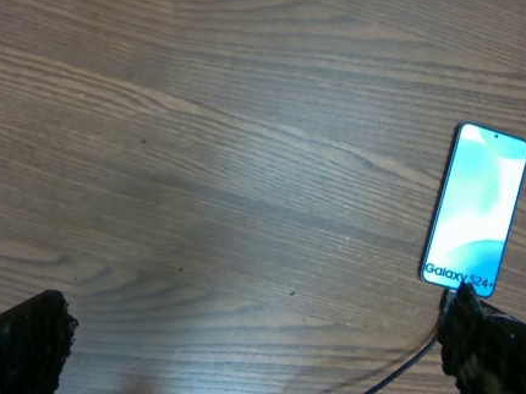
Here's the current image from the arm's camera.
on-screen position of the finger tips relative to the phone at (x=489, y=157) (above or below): below
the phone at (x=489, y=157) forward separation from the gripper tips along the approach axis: 27.8 centimetres
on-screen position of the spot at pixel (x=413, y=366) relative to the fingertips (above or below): below
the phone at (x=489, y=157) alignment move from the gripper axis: right: 21.7 centimetres, down: 8.0 centimetres
